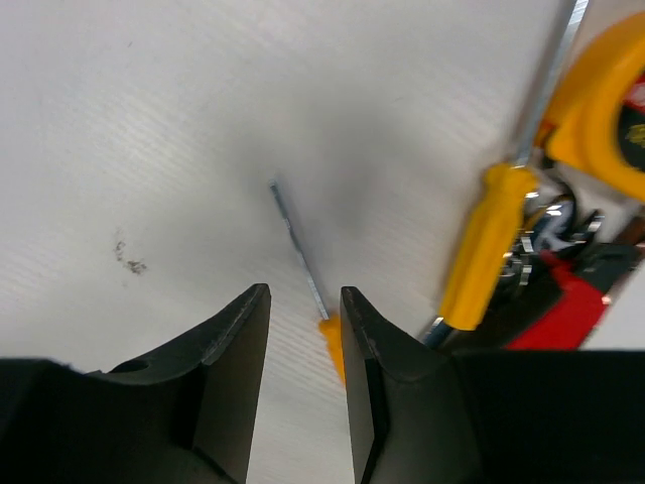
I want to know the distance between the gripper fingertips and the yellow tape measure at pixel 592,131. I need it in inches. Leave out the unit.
4.3

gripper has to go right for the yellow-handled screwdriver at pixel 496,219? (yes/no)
Yes.

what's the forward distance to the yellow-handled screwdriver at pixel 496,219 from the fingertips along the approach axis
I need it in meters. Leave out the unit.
0.017

